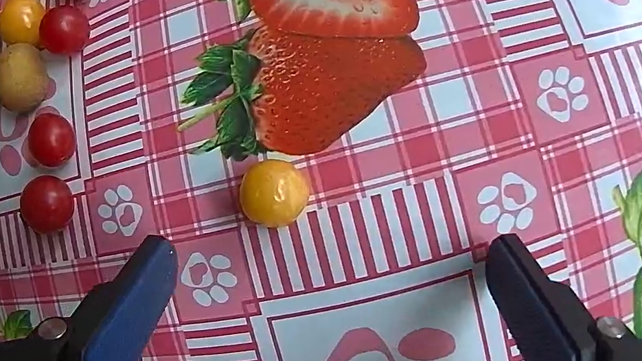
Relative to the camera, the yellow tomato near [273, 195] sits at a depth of 4 inches.
